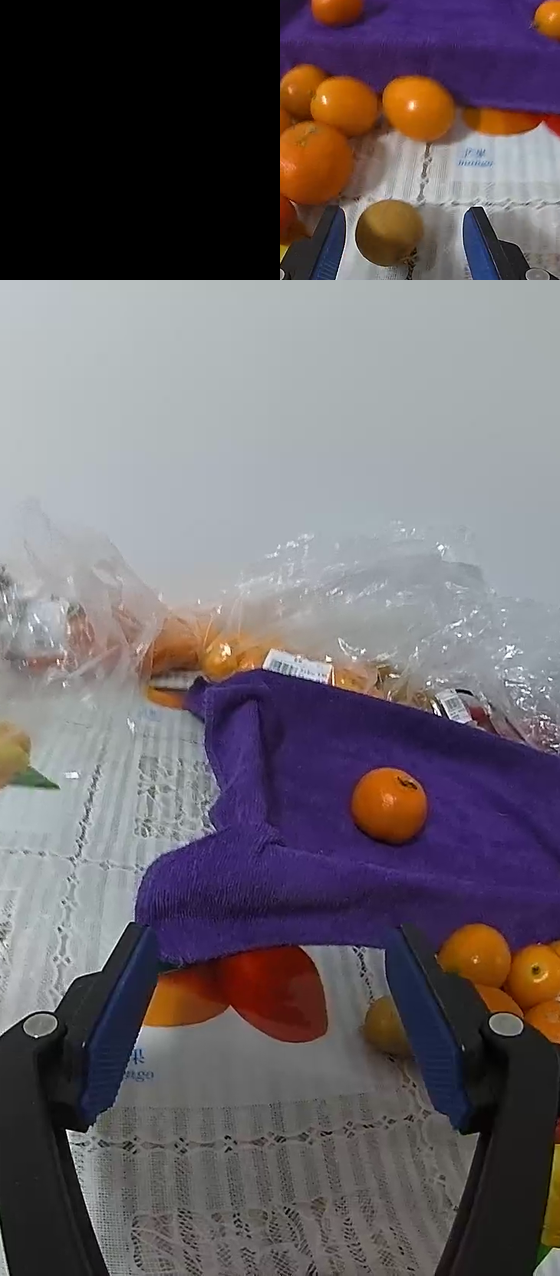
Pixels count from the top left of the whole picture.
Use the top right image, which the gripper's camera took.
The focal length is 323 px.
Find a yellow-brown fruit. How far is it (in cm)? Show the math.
Location: (389, 232)
Edges: (360, 215), (416, 248)
Span in the image = √((416 - 360)² + (248 - 215)²) = 65 px
True span ≈ 2.4 cm
Distance from the camera = focal length × true span / span in the image = 323 × 2.4 / 65 = 11.9 cm
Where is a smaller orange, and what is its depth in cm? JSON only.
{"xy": [558, 19], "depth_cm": 18.0}
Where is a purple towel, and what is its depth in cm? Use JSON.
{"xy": [449, 26], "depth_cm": 22.6}
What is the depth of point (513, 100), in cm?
16.5
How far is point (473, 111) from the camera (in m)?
0.18
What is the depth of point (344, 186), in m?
0.15
